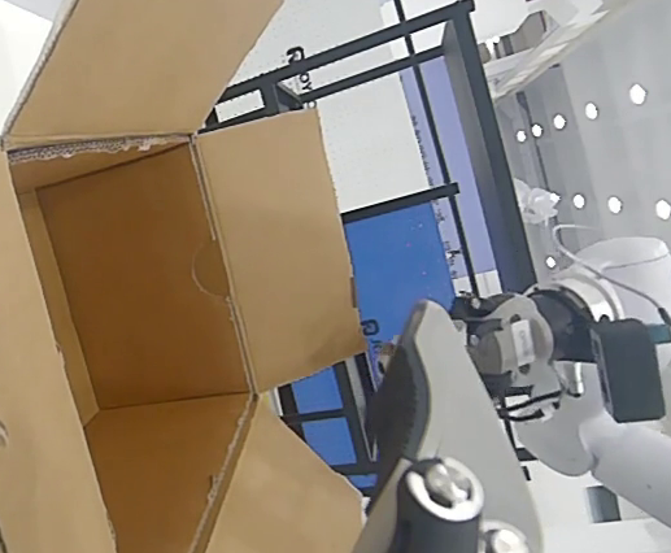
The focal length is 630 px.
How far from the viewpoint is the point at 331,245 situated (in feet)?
1.89

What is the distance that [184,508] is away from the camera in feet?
1.24

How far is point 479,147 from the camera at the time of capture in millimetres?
1215

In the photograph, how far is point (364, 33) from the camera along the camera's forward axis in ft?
10.33

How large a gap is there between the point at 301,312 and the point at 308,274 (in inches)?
1.30

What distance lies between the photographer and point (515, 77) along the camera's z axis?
20.803ft

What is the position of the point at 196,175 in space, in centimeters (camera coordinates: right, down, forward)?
(-10.8, -8.3, 50.5)

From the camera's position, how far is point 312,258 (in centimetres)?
56.6

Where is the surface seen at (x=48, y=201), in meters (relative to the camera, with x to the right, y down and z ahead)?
(-0.245, -0.068, 0.511)

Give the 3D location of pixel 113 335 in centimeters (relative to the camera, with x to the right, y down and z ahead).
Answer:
(-19.3, 5.4, 53.9)

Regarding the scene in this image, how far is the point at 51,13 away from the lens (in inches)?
79.04

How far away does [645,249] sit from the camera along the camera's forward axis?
2.162 feet

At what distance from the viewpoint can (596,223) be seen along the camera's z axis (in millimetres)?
6776
